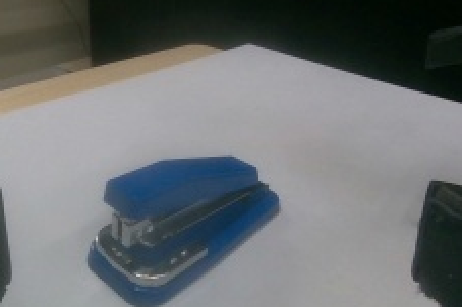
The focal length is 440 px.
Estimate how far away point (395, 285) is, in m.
0.25
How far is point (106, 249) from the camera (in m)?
0.24
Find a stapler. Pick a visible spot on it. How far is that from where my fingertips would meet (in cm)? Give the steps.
Where the fingertips would meet: pixel (205, 202), depth ≈ 11.4 cm
Stapler: pixel (192, 204), depth ≈ 25.5 cm
Forward = object depth − fingertip depth = 25.5 − 11.4 = 14.1 cm
Right of the fingertips ≈ 0.5 cm
Down from the fingertips ≈ 1.0 cm
Total distance = √(forward² + right² + down²) = √(14.1² + 0.5² + 1.0²) = 14.1 cm
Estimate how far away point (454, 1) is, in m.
0.69
